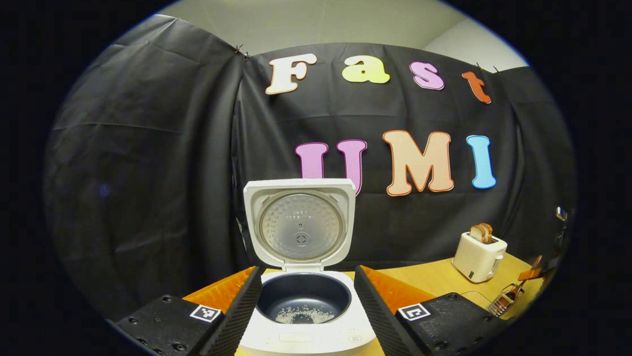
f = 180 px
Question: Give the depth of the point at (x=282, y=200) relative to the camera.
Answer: Approximately 35.6 cm.

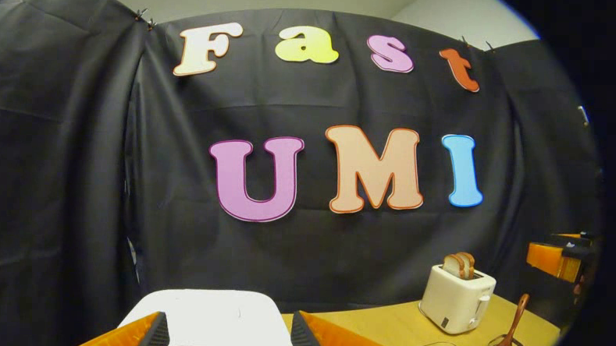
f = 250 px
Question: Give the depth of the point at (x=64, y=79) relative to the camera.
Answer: Approximately 39.8 cm.

